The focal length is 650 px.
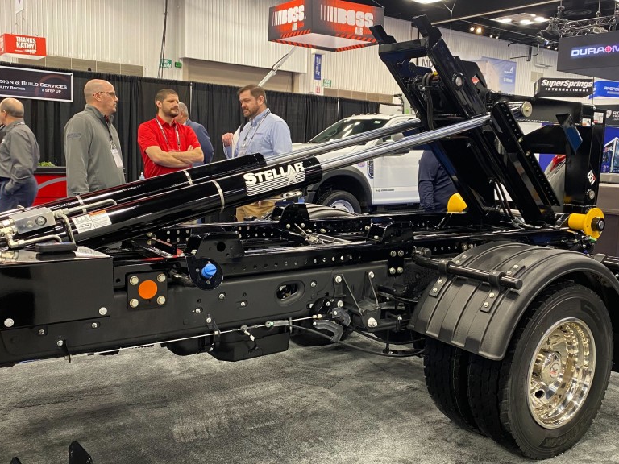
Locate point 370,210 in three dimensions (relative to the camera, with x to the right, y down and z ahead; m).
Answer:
(0.99, -0.35, 10.58)

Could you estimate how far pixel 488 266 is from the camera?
321cm

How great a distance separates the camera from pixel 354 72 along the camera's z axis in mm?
21857

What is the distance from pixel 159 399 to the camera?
3.92 metres

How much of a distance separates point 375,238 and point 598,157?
1.83 m

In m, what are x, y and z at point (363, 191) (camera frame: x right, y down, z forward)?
(0.88, -0.67, 10.66)

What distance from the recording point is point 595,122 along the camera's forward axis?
4.22 m

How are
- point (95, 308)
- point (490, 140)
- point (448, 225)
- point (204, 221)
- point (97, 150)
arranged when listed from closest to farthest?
point (95, 308) < point (490, 140) < point (448, 225) < point (97, 150) < point (204, 221)

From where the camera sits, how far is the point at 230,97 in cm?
1669

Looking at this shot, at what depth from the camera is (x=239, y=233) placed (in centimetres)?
391

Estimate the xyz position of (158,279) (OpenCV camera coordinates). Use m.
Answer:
(-0.61, 0.19, 2.69)

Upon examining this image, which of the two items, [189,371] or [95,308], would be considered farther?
[189,371]

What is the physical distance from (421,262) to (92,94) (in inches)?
132

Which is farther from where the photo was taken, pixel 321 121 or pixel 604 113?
pixel 321 121

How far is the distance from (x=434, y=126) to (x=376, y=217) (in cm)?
92

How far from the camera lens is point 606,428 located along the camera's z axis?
357 centimetres

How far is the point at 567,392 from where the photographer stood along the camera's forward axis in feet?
11.1

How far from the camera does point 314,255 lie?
3.11 meters

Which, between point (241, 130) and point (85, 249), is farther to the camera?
point (241, 130)

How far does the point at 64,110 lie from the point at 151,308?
12.7 metres

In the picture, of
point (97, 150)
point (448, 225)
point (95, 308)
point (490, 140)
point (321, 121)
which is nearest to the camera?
point (95, 308)

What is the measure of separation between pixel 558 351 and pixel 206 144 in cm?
649

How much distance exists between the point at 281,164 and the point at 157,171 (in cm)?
310
